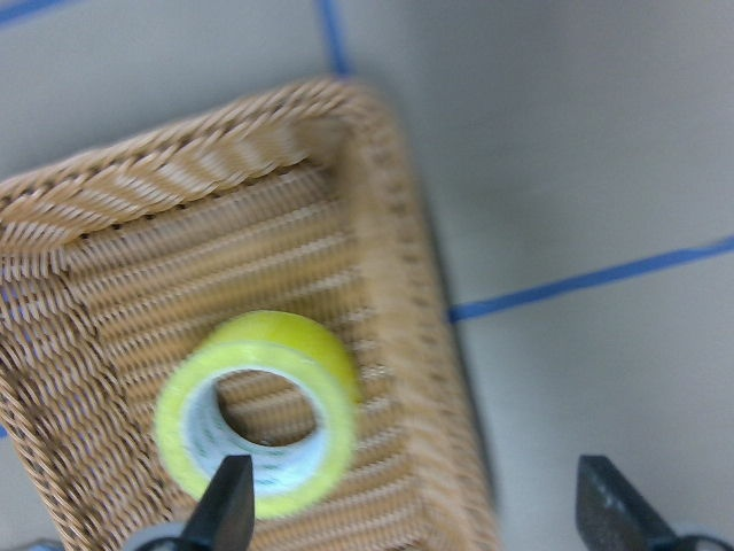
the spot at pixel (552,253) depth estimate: 326 millimeters
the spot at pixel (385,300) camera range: 302 millimeters
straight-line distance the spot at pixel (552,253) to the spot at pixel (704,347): 120 millimeters
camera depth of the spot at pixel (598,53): 295 millimeters
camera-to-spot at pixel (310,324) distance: 320 millimeters
